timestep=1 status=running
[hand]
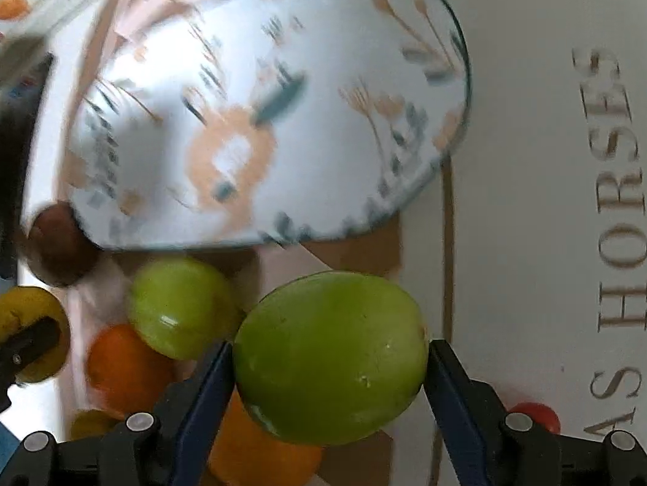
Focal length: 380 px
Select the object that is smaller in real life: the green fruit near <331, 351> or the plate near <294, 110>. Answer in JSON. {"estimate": "green fruit"}
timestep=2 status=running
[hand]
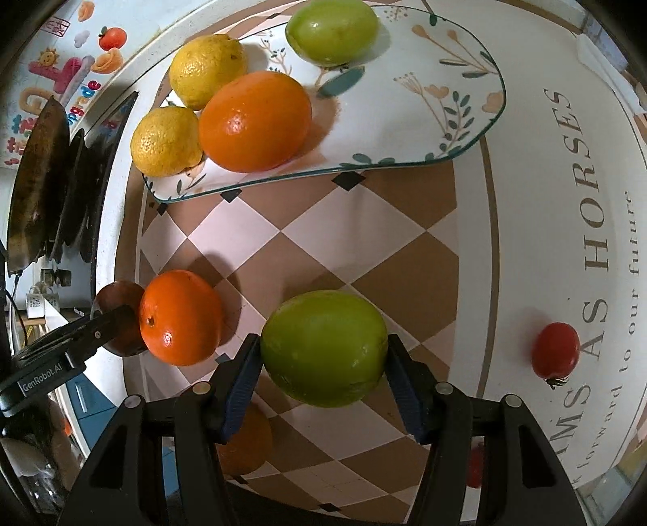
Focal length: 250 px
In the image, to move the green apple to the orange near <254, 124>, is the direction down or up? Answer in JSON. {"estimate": "up"}
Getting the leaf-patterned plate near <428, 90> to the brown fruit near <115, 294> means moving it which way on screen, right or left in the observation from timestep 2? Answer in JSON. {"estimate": "left"}
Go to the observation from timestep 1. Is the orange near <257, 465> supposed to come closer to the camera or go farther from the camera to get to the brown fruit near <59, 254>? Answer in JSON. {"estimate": "farther"}
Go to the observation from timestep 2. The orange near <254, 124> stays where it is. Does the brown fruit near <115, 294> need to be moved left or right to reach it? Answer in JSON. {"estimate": "right"}
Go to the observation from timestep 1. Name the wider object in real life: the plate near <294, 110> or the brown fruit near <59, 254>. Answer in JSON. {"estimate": "plate"}
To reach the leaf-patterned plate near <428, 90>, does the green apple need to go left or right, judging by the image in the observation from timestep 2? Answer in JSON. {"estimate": "right"}
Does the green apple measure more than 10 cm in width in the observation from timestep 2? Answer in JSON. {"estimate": false}
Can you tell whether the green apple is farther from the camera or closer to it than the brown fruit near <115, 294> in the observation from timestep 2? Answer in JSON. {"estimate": "closer"}
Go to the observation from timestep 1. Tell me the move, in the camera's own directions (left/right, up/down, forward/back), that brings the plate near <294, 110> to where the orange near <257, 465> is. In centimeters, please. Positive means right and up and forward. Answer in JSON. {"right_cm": -1.3, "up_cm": -16.7, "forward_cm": -4.5}
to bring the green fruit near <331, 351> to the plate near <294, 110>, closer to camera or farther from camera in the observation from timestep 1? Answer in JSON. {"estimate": "farther"}
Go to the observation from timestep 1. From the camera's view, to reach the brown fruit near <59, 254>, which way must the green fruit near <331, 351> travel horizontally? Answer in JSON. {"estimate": "left"}
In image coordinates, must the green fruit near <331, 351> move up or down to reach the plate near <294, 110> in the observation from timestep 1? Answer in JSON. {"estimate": "up"}
